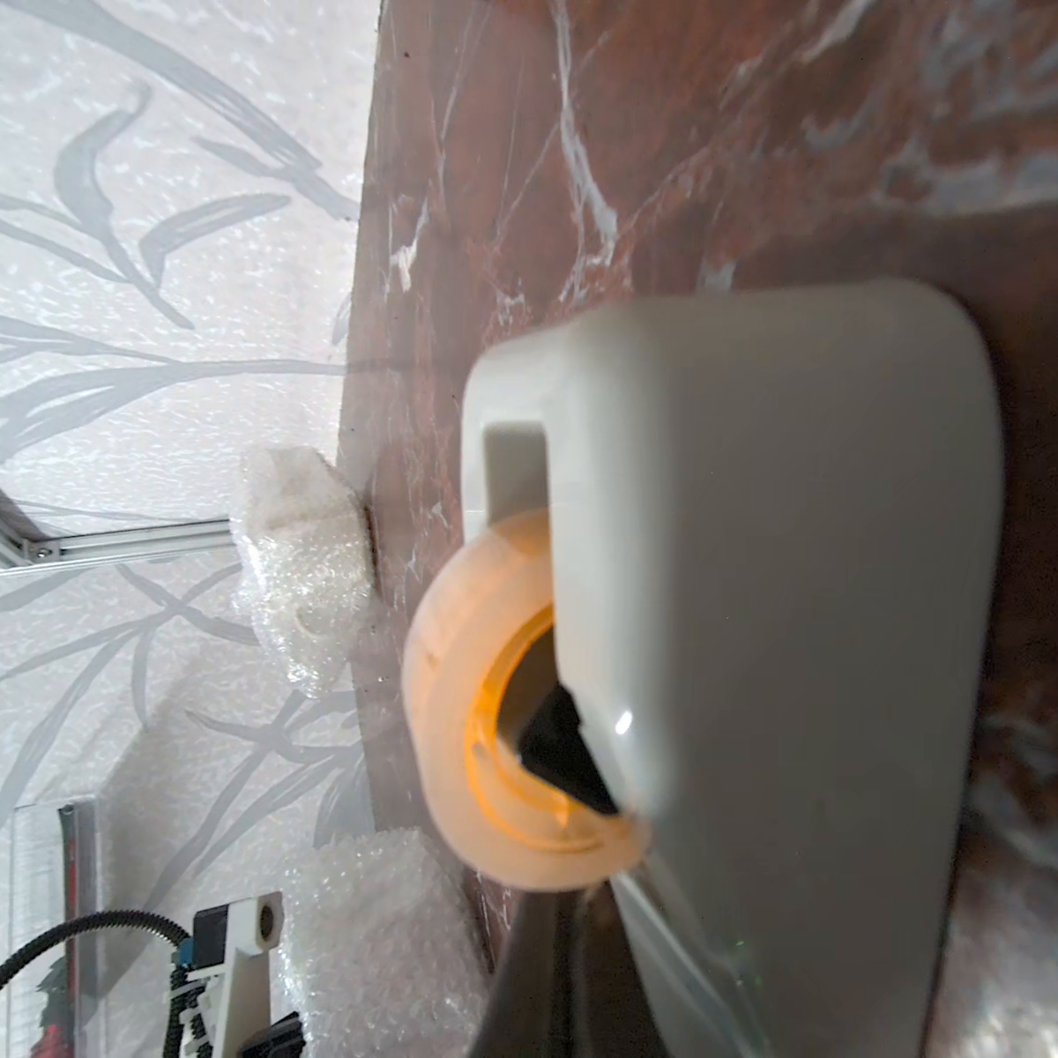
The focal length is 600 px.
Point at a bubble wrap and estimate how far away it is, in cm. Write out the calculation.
Pixel: (378, 957)
Opposite edges: (280, 943), (480, 943)
Span in pixels = 480 - 280 = 200 px
Real span: about 9.9 cm
Distance = focal length * real span / span in pixels = 600 * 9.9 / 200 = 29.7 cm
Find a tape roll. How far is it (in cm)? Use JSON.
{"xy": [513, 824], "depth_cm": 7.4}
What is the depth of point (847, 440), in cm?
6.0
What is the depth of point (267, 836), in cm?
82.6
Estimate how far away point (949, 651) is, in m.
0.070
